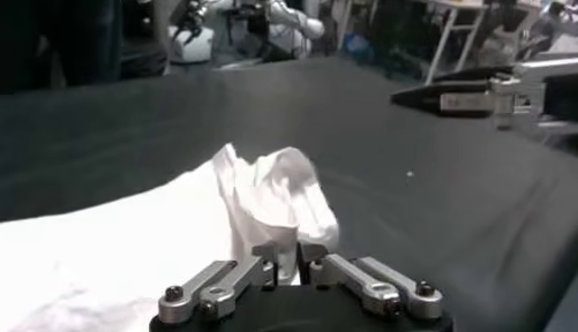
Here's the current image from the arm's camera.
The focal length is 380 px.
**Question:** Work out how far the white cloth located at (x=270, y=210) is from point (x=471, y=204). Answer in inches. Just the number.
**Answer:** 12.5

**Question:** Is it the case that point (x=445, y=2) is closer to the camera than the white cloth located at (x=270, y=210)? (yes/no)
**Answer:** No.

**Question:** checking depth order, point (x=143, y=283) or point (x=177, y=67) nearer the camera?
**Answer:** point (x=143, y=283)

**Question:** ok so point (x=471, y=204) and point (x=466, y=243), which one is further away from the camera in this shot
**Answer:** point (x=471, y=204)

